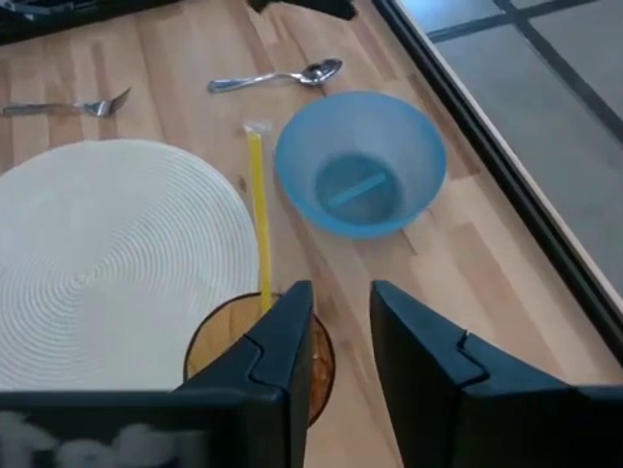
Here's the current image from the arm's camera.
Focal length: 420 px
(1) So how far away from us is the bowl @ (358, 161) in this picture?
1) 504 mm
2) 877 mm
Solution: 1
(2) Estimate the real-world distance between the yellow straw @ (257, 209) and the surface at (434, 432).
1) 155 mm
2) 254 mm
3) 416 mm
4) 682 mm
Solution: 3
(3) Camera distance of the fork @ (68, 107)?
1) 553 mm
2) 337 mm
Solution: 1
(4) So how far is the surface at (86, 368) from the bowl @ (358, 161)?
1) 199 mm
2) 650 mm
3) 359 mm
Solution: 3
